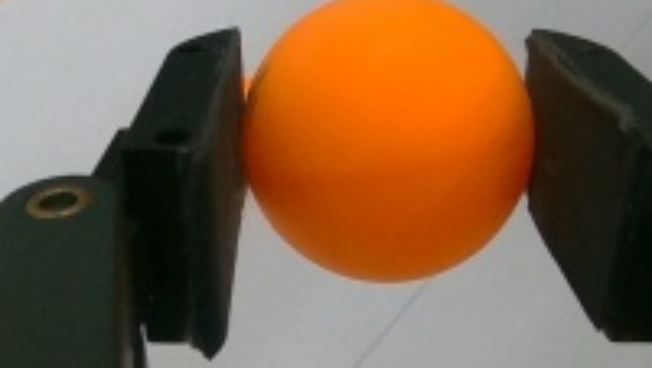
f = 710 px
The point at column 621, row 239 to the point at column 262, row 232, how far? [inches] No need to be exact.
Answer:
10
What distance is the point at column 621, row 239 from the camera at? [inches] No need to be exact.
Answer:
3
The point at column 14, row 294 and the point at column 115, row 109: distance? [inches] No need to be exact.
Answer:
12
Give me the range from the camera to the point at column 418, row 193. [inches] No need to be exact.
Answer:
4
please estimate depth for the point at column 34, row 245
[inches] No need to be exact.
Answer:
3
